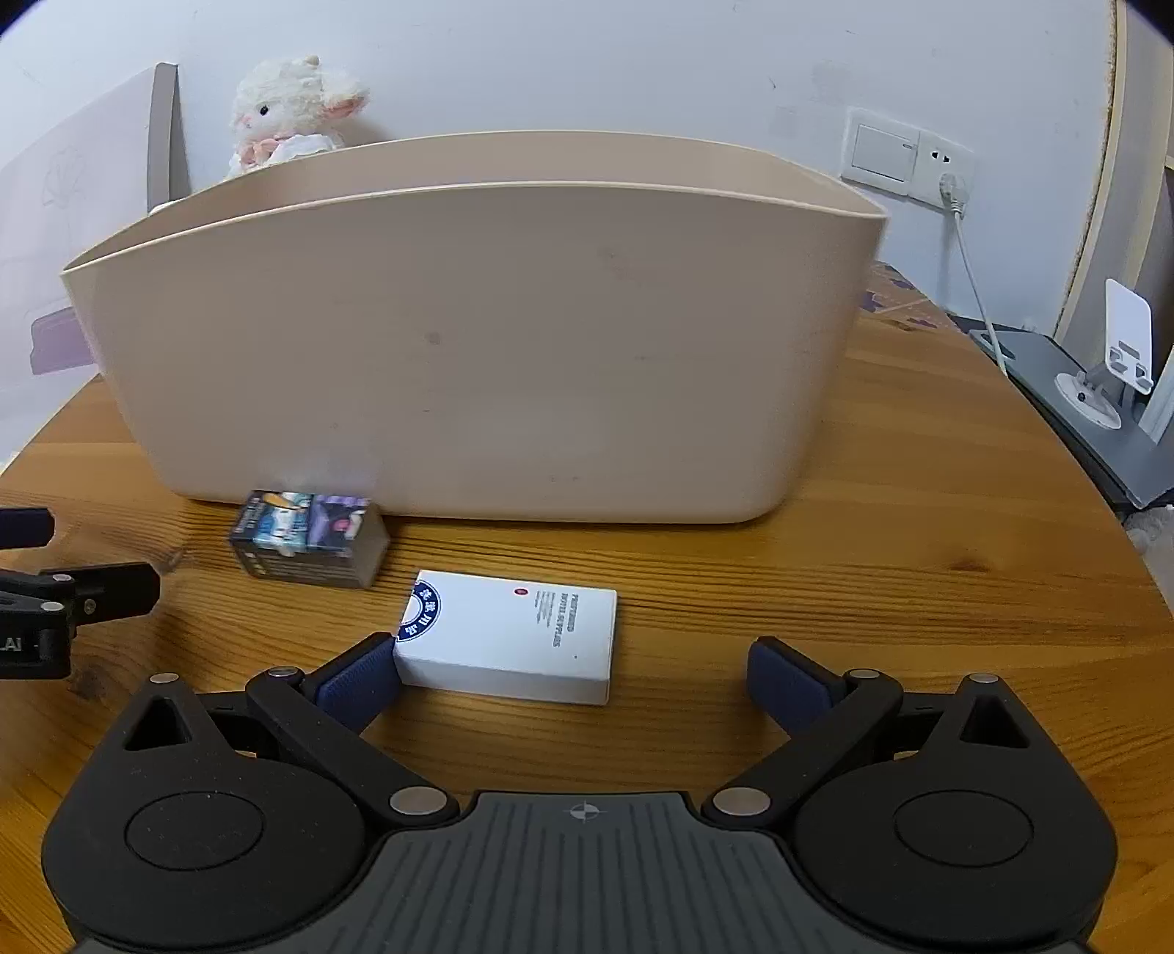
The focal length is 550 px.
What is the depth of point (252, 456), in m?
0.162
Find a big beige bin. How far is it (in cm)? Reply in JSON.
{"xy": [470, 331], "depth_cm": 12.7}
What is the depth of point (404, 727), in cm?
13.9
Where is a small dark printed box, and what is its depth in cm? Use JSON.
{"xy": [309, 540], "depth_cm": 15.7}
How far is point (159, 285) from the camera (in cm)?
11.2
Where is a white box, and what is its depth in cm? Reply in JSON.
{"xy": [514, 646], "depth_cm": 14.0}
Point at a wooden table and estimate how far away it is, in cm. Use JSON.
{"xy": [808, 588], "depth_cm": 17.8}
